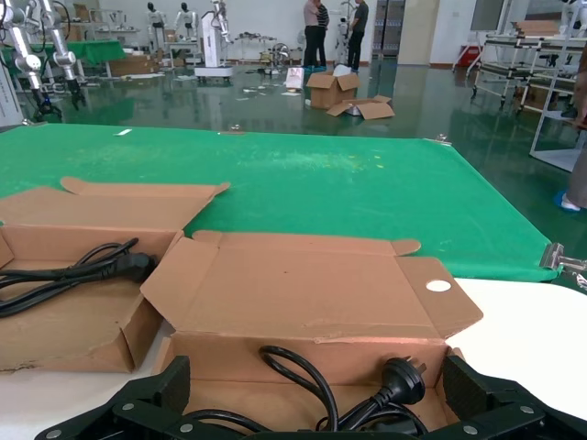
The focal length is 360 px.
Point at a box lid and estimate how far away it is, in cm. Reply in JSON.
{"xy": [316, 288], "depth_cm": 37.8}
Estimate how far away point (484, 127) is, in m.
3.440
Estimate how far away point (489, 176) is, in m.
2.456
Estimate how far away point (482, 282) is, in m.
0.450
